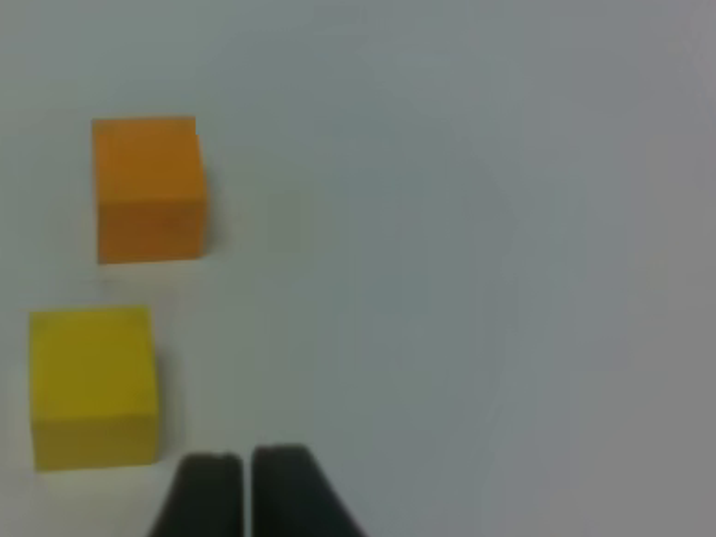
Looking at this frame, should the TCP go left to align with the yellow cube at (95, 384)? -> yes
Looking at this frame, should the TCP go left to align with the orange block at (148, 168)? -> yes
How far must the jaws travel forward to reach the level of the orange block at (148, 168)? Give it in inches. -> around 11.5 in
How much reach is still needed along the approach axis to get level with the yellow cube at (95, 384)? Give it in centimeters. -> around 21.2 cm
